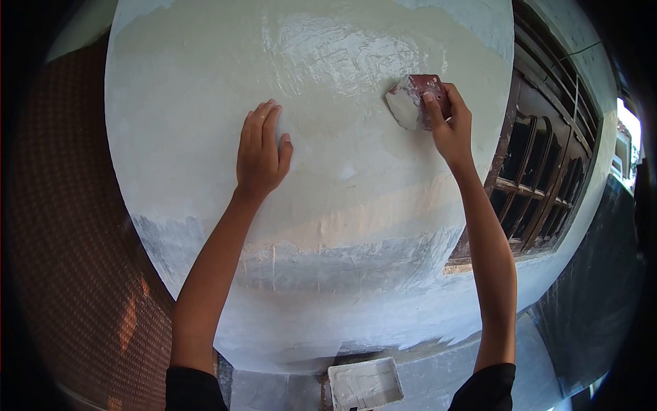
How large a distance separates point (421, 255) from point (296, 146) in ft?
1.36

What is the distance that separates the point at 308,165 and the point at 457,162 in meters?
0.24

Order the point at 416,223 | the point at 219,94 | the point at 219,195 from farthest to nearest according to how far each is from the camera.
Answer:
the point at 416,223 > the point at 219,195 > the point at 219,94

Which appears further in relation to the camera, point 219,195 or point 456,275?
point 456,275

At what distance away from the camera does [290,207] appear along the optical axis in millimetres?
403

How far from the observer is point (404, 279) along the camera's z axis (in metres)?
0.56

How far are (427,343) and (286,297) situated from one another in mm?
1011

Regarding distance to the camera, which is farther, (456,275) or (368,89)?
(456,275)

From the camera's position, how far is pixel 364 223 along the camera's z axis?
439mm

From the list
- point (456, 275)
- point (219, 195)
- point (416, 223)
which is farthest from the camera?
point (456, 275)

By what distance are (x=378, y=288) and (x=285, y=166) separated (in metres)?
0.44

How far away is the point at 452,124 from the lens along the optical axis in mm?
240

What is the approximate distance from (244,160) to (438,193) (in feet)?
1.27

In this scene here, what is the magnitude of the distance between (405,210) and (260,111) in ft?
1.11

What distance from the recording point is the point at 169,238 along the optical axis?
0.43 meters

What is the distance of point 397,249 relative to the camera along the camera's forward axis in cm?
48.9

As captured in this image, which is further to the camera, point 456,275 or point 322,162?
point 456,275

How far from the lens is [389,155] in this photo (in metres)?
0.36

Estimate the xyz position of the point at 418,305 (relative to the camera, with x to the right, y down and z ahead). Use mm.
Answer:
(336, 353, 670)

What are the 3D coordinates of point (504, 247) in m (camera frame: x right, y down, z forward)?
(0.265, 0.055, 0.230)

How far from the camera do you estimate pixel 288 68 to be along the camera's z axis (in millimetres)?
265

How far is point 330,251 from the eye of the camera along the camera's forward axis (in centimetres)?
47.7

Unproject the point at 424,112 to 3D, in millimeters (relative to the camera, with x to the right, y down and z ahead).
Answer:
(150, -153, 278)
